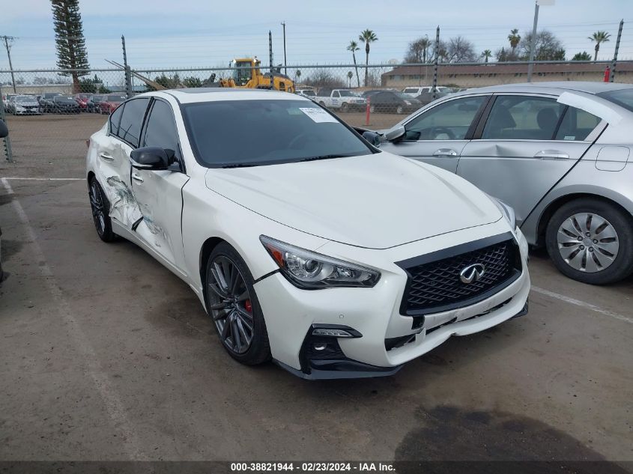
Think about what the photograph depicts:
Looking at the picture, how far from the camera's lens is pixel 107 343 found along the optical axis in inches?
138

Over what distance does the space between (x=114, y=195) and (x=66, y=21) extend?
53375 millimetres

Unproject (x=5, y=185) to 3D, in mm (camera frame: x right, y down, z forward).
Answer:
(-5340, -888, 8984)

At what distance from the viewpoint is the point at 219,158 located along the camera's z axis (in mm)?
3613

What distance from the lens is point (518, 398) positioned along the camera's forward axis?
9.37ft

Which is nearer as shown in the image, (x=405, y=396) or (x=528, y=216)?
(x=405, y=396)

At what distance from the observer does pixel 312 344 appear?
2596 millimetres

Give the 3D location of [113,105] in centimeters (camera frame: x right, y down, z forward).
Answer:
(-1045, -679, 2692)

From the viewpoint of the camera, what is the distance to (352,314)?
2523mm

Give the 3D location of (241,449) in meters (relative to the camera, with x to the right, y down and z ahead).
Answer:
(-0.36, 1.02, 2.50)

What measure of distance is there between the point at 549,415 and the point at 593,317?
1.38 metres

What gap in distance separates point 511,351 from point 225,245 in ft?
6.29

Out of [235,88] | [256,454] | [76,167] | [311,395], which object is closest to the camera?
[256,454]

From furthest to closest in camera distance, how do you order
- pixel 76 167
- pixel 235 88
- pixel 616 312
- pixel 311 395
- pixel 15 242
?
pixel 76 167
pixel 15 242
pixel 235 88
pixel 616 312
pixel 311 395

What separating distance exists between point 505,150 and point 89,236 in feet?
14.8

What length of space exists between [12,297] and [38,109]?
23309mm

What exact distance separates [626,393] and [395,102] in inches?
693

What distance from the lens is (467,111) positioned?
5.25 metres

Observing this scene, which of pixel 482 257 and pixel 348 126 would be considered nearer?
pixel 482 257

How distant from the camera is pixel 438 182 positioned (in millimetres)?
3504

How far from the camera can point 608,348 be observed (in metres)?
3.36

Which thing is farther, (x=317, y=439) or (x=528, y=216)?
(x=528, y=216)

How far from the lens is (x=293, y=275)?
103 inches
